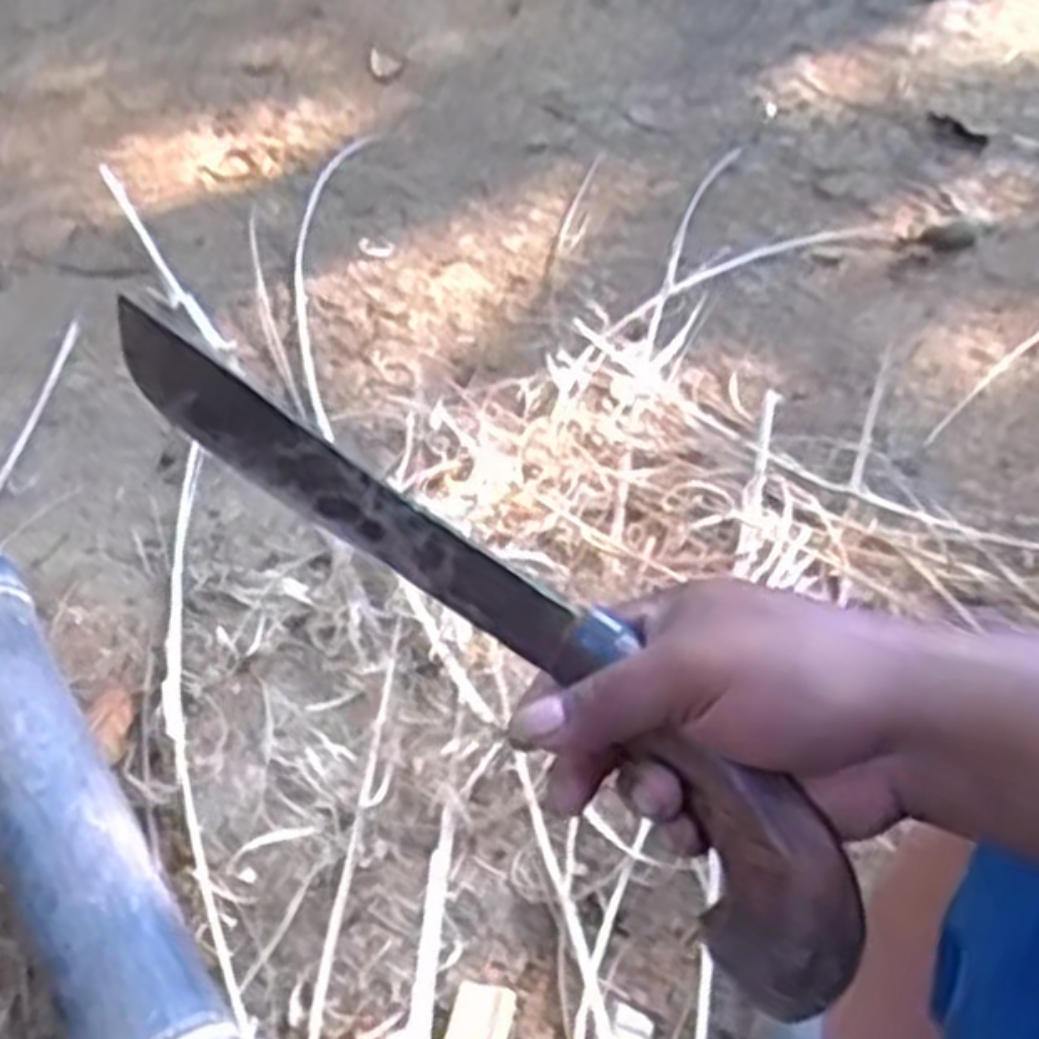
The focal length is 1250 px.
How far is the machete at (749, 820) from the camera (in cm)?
46.9
